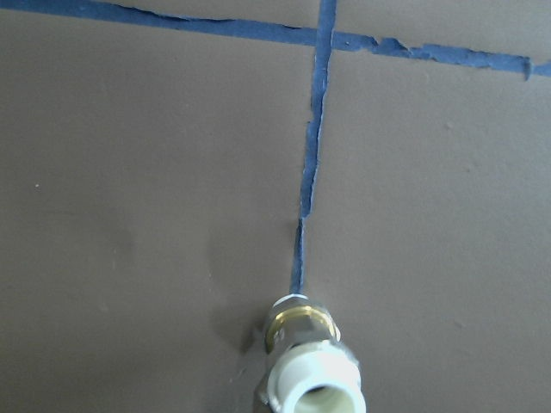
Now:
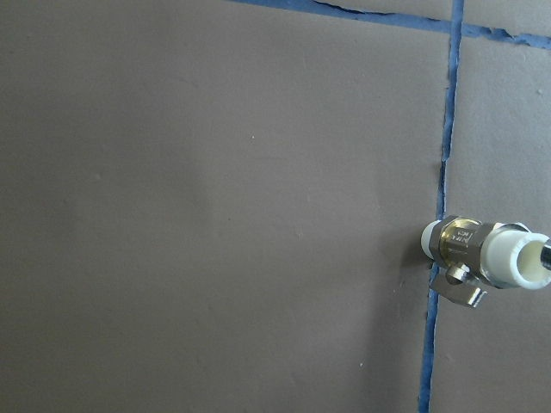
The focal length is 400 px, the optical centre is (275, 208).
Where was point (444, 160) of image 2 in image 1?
[301, 218]
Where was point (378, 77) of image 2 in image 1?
[209, 107]
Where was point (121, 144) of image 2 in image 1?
out of view
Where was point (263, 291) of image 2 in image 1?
[57, 375]
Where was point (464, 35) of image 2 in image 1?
[336, 48]
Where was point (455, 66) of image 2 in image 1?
[321, 92]
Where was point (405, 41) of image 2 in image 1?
[248, 58]
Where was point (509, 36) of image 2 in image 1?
[404, 49]
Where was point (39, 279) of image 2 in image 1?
out of view
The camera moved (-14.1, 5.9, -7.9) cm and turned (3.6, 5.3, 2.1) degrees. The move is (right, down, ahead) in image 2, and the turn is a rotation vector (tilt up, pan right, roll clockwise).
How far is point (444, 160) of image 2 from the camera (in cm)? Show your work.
In image 1: (301, 218)
Lens distortion: small
With the camera's turn undone = (301, 218) rotated by (-3.6, -5.3, -2.1) degrees = (265, 243)
Shift in x = 265 − 444 = -179 px
Pixels from centre = 265 − 275 = -10 px
Depth = (focal length × move right − pixels from centre × move ahead) ÷ shift = (400 × (-14.1) − (-10) × (-7.9)) ÷ (-179) = (-5640 − 79) ÷ (-179) = -5719 ÷ (-179) = 31.9 cm
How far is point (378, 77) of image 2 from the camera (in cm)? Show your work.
In image 1: (209, 107)
Lens distortion: small
With the camera's turn undone = (209, 107) rotated by (-3.6, -5.3, -2.1) degrees = (168, 135)
Shift in x = 168 − 378 = -210 px
Pixels from centre = 168 − 275 = -107 px
Depth = (focal length × move right − pixels from centre × move ahead) ÷ shift = (400 × (-14.1) − (-107) × (-7.9)) ÷ (-210) = (-5640 − 845.3) ÷ (-210) = -6485.3 ÷ (-210) = 30.9 cm
